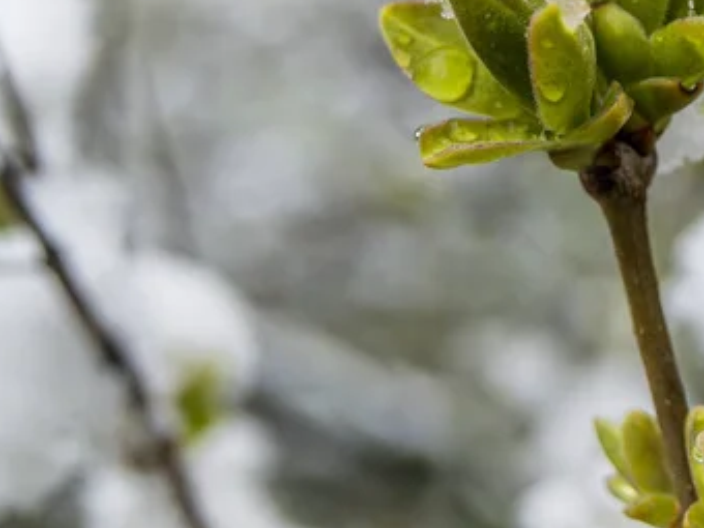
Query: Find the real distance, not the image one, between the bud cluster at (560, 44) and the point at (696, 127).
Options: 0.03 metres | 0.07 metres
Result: 0.03 metres
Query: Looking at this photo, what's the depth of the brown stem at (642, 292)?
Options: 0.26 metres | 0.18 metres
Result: 0.18 metres
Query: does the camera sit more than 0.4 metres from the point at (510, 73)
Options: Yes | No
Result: No
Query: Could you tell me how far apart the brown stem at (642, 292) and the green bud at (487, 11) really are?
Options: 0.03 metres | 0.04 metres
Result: 0.03 metres
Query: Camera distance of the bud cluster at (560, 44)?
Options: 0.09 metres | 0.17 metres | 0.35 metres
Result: 0.17 metres
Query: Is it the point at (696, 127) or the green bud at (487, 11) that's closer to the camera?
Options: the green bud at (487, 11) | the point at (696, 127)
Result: the green bud at (487, 11)
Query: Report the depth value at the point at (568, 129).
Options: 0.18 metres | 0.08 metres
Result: 0.18 metres
